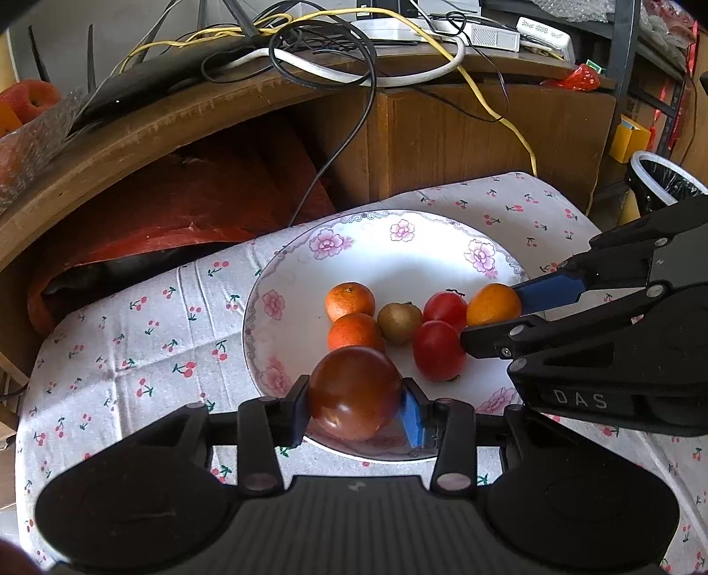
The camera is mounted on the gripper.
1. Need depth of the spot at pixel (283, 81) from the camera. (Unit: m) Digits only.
0.175
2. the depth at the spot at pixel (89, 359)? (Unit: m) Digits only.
0.206
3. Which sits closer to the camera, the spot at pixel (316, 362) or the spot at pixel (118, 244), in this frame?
spot at pixel (316, 362)
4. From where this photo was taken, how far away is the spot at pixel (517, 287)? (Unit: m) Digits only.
0.173
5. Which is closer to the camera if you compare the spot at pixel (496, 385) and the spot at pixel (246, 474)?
spot at pixel (246, 474)
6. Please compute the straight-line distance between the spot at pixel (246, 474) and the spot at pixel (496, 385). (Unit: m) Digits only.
0.151
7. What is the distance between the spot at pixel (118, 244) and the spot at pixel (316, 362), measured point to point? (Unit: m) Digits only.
0.206
